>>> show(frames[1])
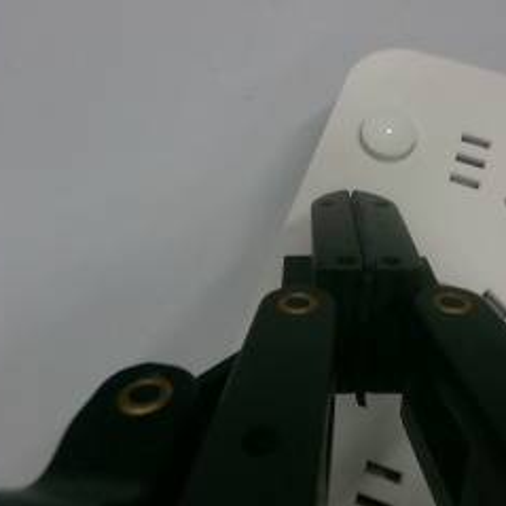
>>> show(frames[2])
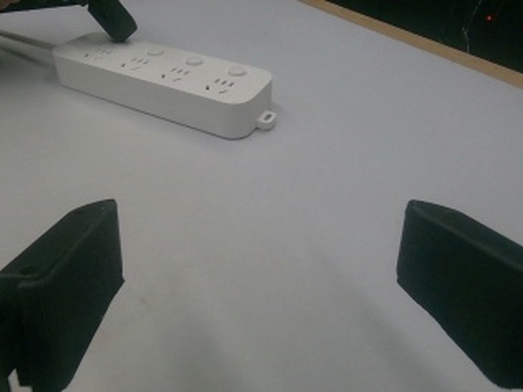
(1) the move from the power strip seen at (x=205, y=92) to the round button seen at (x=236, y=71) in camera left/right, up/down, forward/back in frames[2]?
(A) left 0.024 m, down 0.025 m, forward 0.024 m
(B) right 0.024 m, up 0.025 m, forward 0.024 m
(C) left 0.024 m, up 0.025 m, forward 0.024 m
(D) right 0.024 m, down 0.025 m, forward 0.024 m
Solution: (B)
